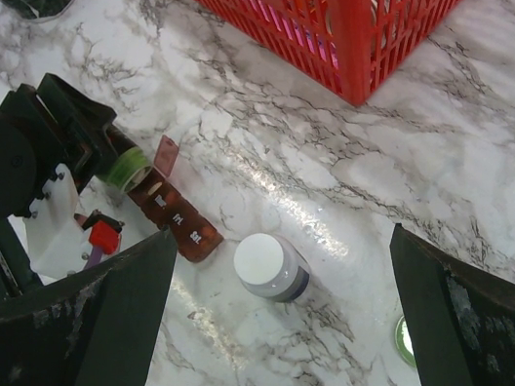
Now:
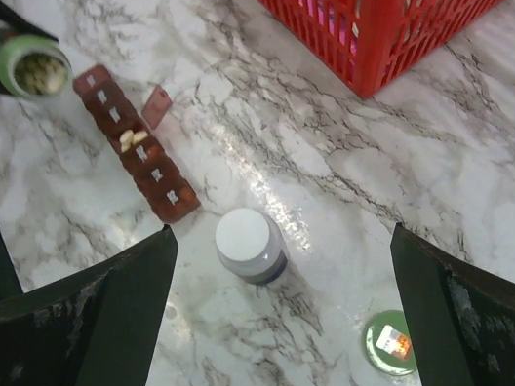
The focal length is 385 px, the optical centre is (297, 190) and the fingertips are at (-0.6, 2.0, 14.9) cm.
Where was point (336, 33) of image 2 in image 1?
[316, 52]
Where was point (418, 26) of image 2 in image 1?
[393, 30]
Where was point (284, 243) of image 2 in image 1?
[302, 258]
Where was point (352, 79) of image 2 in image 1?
[342, 90]
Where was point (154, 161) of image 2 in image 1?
[173, 206]
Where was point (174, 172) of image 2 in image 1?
[193, 212]
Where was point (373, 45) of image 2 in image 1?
[351, 57]
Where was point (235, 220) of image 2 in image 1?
[250, 246]
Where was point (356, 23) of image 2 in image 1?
[331, 40]
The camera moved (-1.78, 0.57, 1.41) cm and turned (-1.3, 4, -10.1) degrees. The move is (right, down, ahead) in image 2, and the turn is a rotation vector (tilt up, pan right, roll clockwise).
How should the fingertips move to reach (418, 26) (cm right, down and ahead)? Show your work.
Match in image 1: (393, 30)
Lens distortion: small
Corrected for the turn = (393, 30) rotated by (1.3, -4, 10.1) degrees = (393, 39)
Shift in x = 393 - 418 = -25 px
Pixels from centre = 393 - 297 = 96 px
Depth = (focal length * move right - pixels from centre * move ahead) / shift = (385 * (-1.78) - 96 * 1.41) / (-25) = (-685.3 - 135.36) / (-25) = -820.66 / (-25) = 32.8 cm
Right of the camera ~ 10.5 cm
Down from the camera ~ -14.1 cm
Offset = (right, down, depth) - fingertips = (10.5, -14.1, 32.8) - (-0.6, 2.0, 14.9) = (11.1, -16.1, 17.9) cm
Between the fingers? no
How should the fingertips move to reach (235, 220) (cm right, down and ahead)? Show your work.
Match in image 1: (250, 246)
Lens distortion: small
Corrected for the turn = (250, 246) rotated by (1.3, -4, 10.1) degrees = (214, 226)
Shift in x = 214 - 235 = -21 px
Pixels from centre = 214 - 297 = -83 px
Depth = (focal length * move right - pixels from centre * move ahead) / shift = (385 * (-1.78) - (-83) * 1.41) / (-21) = (-685.3 - (-117.03)) / (-21) = -568.27 / (-21) = 27.1 cm
Right of the camera = (x - centre x) * depth / focal length = (235 - 297) * 27.1 / 385 = -4.4 cm
Down from the camera = (y - centre y) * depth / focal length = (220 - 190) * 27.1 / 385 = 2.1 cm
Offset = (right, down, depth) - fingertips = (-4.4, 2.1, 27.1) - (-0.6, 2.0, 14.9) = (-3.8, 0.1, 12.2) cm
Between the fingers? no
